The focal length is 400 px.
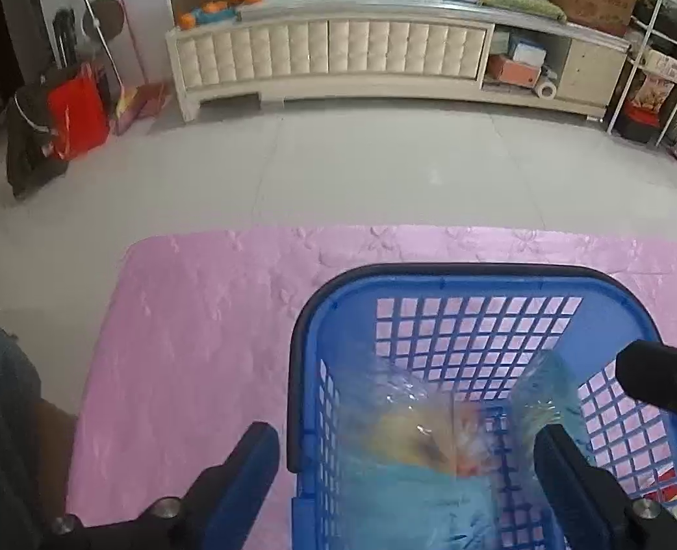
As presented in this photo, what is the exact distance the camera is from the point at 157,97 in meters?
1.386

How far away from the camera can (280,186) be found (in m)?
0.944

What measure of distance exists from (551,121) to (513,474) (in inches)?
51.74

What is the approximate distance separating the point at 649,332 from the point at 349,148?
96.7cm

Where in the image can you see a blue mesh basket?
[463,300]

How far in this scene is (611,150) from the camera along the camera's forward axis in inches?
41.58

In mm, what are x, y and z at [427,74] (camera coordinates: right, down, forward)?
(254, -640, 1118)

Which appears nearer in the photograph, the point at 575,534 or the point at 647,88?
the point at 575,534

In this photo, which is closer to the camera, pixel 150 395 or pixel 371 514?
pixel 371 514

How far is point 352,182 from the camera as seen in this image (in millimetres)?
934

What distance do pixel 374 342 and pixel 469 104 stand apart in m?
1.256

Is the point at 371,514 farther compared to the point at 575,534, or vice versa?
the point at 371,514

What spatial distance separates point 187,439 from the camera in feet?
0.729

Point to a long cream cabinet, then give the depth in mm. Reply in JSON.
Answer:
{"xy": [366, 53], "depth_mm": 1097}

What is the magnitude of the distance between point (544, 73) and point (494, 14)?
316mm

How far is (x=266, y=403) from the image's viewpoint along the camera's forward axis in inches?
9.23

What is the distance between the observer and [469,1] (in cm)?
95.5

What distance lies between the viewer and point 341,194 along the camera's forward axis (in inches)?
35.79

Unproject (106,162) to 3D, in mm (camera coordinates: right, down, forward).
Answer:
(-781, -387, 1128)
